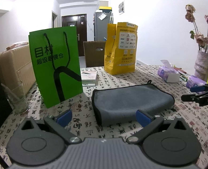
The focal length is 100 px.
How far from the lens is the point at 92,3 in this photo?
3319 millimetres

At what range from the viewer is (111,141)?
5.6 centimetres

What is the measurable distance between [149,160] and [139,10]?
1822mm

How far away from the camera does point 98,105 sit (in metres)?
0.316

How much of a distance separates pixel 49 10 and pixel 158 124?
3678 millimetres

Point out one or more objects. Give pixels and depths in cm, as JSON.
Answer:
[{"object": "calligraphy-print cloth", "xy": [118, 131], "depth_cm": 24.2}]

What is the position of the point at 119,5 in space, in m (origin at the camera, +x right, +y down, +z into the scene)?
(0.386, -2.066, 1.973)

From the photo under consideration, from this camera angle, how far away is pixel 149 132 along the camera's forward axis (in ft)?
0.209

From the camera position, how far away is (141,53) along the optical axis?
1.488 m

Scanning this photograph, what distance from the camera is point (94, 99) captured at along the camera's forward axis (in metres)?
0.352

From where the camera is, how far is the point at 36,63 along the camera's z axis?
9.92 inches

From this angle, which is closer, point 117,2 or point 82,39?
point 117,2

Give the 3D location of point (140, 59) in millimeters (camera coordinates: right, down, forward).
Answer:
(611, -425, 1555)

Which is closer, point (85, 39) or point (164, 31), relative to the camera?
point (164, 31)

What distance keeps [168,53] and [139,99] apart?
0.927 meters

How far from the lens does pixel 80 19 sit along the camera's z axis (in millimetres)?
3778

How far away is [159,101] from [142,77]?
0.278m

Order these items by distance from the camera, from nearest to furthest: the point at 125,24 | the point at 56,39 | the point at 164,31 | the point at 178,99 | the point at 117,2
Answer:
the point at 56,39 < the point at 178,99 < the point at 125,24 < the point at 164,31 < the point at 117,2
